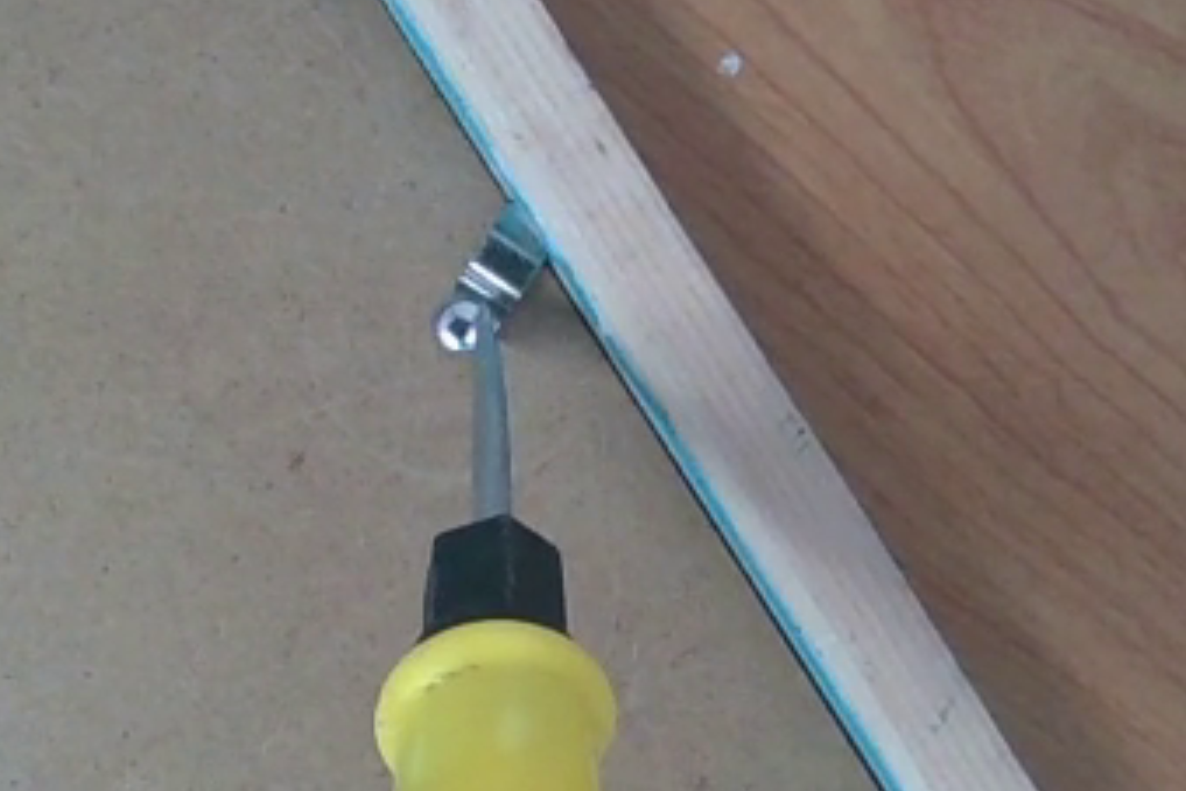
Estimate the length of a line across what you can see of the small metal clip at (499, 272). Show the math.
Physical span ≈ 2.0 cm
Endpoints: (449, 351), (532, 222)
Span in the image = sqrt((532 - 449)^2 + (351 - 222)^2) = 153 px
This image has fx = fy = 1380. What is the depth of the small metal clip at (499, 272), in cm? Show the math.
Distance from the camera = focal length * physical span / span in the image = 1380 * 2.0 / 153 = 18.0 cm
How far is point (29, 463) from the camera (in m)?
0.178
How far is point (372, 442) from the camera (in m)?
0.179
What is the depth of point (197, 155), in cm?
17.7
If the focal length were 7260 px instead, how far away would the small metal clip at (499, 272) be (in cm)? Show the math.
Distance from the camera = focal length * physical span / span in the image = 7260 * 2.0 / 153 = 94.9 cm
